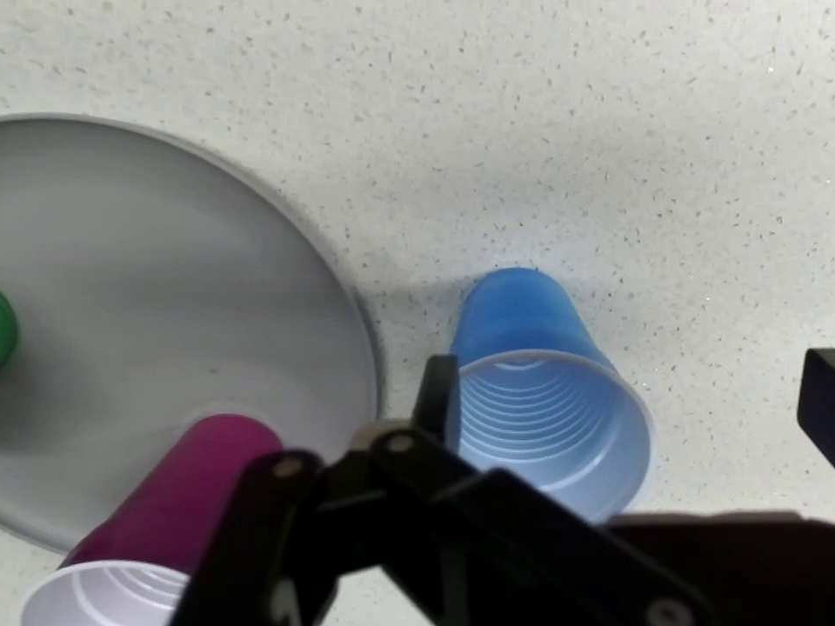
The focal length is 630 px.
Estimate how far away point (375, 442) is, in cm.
11.2
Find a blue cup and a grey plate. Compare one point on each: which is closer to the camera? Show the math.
Blue cup: pixel (553, 424), depth ≈ 29.6 cm
Grey plate: pixel (190, 318), depth ≈ 33.0 cm
Depths: 29.6 < 33.0
Closer: blue cup
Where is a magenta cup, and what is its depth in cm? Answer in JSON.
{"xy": [124, 553], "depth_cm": 24.8}
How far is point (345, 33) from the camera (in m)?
0.28
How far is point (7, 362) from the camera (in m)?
0.34
